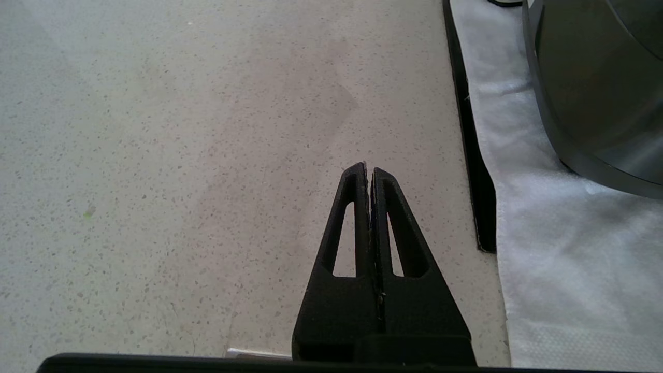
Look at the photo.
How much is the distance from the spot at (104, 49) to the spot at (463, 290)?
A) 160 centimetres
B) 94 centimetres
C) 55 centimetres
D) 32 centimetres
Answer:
C
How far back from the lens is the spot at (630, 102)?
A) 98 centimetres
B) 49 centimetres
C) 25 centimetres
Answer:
C
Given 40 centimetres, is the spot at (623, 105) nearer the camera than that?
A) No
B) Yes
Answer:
B
